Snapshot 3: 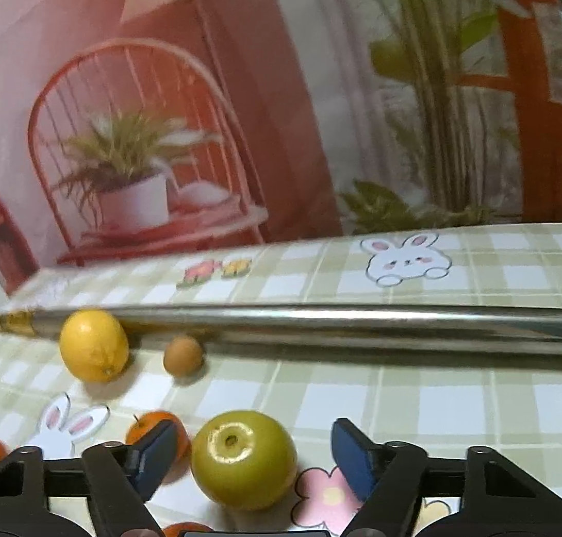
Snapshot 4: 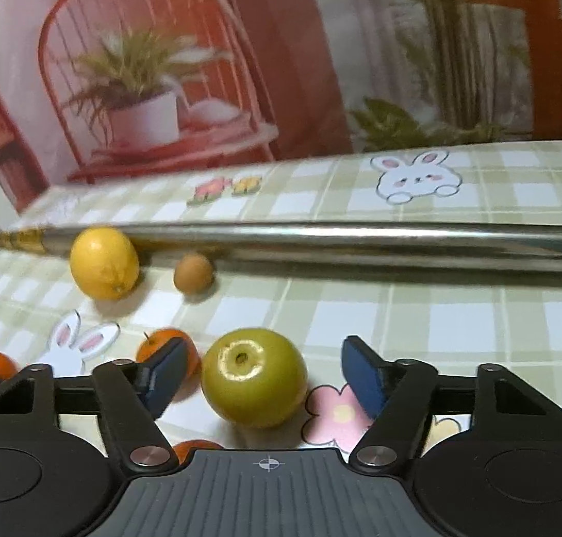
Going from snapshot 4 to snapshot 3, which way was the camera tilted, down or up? Up.
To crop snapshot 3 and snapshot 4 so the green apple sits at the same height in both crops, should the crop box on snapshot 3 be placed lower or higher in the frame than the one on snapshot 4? Lower.
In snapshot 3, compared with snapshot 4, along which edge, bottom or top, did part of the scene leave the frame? Bottom.
